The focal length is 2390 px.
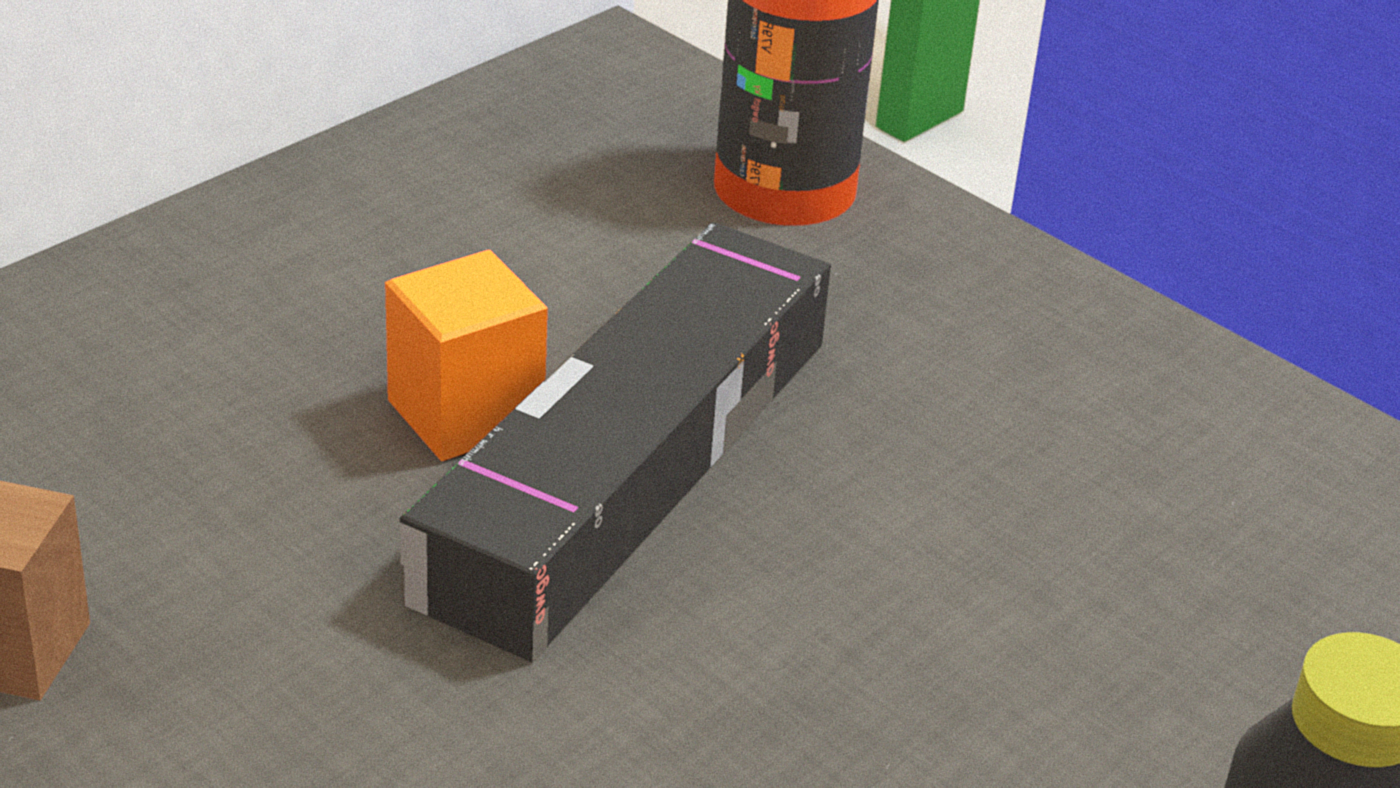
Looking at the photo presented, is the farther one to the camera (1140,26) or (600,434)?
(1140,26)

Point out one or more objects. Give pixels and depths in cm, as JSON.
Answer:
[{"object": "block", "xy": [462, 349], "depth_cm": 73.3}]

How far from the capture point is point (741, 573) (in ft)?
2.371

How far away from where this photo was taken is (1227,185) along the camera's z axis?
1246 millimetres

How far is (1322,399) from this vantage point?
2.661 ft

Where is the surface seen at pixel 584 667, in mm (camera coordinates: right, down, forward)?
(-33, 78, 686)

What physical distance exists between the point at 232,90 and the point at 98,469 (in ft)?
0.605

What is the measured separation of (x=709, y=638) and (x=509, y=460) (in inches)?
3.09

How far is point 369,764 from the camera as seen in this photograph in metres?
0.651

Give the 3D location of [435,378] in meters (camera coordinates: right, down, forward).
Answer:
(-0.082, -0.005, 0.738)

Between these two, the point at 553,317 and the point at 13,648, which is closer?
the point at 13,648

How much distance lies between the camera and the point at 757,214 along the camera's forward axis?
34.50 inches

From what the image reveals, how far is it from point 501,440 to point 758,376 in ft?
0.330

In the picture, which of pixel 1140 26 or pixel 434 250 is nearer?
pixel 434 250

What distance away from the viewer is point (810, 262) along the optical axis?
0.795 m

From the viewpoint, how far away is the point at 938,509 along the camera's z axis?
0.752 metres

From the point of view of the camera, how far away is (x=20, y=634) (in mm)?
649

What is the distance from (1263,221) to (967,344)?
0.466 meters
